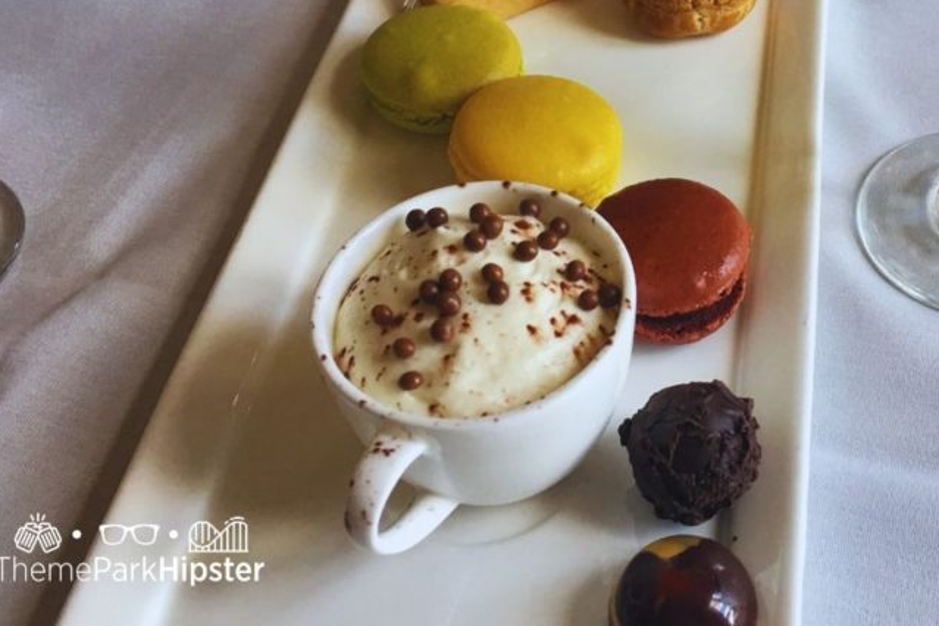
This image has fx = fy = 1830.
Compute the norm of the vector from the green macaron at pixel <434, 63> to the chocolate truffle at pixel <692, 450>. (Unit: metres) Approx. 0.138 metres.
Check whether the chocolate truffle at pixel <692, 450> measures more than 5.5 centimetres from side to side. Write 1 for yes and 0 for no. 0
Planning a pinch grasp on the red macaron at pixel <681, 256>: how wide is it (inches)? Approx. 1.4 inches.
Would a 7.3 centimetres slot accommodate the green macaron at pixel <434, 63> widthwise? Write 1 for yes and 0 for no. 1
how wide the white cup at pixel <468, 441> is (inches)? Approx. 2.4 inches.
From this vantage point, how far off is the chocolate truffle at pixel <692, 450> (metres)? Approx. 0.367 metres.
